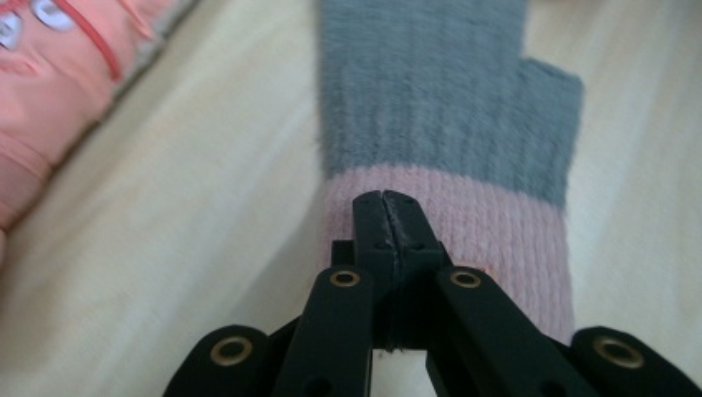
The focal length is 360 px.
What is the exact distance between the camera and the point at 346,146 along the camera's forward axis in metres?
0.118

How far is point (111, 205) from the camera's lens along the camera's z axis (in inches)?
4.80

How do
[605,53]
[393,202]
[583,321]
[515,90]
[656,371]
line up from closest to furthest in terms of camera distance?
[656,371] → [393,202] → [583,321] → [515,90] → [605,53]

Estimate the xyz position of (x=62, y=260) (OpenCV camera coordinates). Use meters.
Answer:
(-0.094, 0.020, 0.116)

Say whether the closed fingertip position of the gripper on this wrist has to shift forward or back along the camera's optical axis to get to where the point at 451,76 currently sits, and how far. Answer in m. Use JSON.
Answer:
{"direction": "forward", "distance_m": 0.023}

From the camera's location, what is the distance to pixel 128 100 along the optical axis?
134 mm

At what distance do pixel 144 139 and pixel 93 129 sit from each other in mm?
19

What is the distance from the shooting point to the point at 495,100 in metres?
0.135

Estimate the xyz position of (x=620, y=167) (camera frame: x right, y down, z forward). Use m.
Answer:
(0.108, -0.012, 0.143)

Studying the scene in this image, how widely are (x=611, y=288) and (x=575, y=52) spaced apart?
103 mm

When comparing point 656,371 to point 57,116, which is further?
point 57,116

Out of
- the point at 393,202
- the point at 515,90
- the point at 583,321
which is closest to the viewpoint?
the point at 393,202

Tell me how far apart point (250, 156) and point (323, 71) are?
4.4cm

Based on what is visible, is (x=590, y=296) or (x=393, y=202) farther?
(x=590, y=296)

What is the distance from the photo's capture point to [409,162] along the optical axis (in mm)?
120

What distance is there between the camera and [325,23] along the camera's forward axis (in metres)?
0.148

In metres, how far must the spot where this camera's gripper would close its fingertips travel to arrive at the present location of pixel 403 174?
0.018

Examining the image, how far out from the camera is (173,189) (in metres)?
0.125

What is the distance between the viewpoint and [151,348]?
11.0 cm

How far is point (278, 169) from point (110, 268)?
0.209 ft

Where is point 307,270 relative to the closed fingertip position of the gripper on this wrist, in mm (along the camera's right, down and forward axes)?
(-24, 17, 8)

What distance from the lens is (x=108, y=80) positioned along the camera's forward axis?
0.386 ft

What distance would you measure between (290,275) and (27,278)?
0.083 meters

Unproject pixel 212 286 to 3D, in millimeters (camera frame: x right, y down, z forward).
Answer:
(-45, 29, 117)

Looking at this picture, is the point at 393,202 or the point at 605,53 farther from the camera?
the point at 605,53

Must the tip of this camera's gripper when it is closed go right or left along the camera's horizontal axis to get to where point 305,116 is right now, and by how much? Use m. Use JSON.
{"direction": "left", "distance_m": 0.027}

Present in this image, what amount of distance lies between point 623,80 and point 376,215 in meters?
0.142
